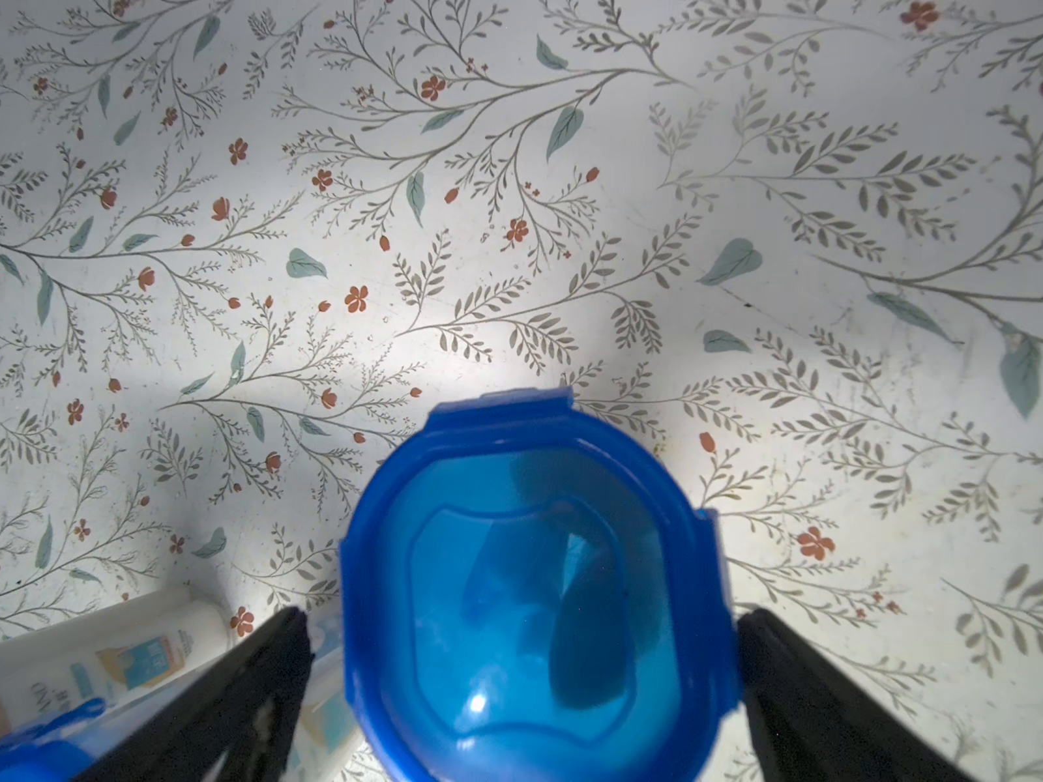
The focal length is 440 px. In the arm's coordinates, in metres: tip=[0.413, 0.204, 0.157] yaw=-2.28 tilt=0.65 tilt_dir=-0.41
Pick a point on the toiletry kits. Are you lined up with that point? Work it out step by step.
Toiletry kits: at (57, 676)
Spot straight below the gripper: (530, 633)
Gap right in the picture: about -0.230 m
Gap up in the picture: about -0.056 m
Picture right, in the arm's axes = (cos(yaw), sin(yaw)) = (cos(-2.28), sin(-2.28)) = (-0.651, -0.759)
Picture up, in the arm's axes = (-sin(yaw), cos(yaw)) = (0.759, -0.651)
Move = gap right * picture right + gap up * picture up = -0.230 * (-0.651, -0.759) + (-0.056) * (0.759, -0.651) = (0.107, 0.211) m
New position = tip + move = (0.413, 0.204) + (0.107, 0.211) = (0.520, 0.415) m
Distance to move = sqrt(0.107^2 + 0.211^2) = 0.237 m
Lined up (within 0.02 m)? 0.237 >= 0.02, so no
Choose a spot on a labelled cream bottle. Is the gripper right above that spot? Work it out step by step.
Labelled cream bottle: at (146, 654)
Spot straight below the gripper: (530, 633)
Gap right in the picture: about -0.227 m
Gap up in the picture: about -0.061 m
Picture right, in the arm's axes = (cos(yaw), sin(yaw)) = (cos(-2.28), sin(-2.28)) = (-0.651, -0.759)
Picture up, in the arm's axes = (-sin(yaw), cos(yaw)) = (0.759, -0.651)
Move = gap right * picture right + gap up * picture up = -0.227 * (-0.651, -0.759) + (-0.061) * (0.759, -0.651) = (0.101, 0.212) m
New position = tip + move = (0.413, 0.204) + (0.101, 0.212) = (0.514, 0.416) m
Distance to move = sqrt(0.101^2 + 0.212^2) = 0.235 m
Lined up (within 0.02 m)? 0.235 >= 0.02, so no
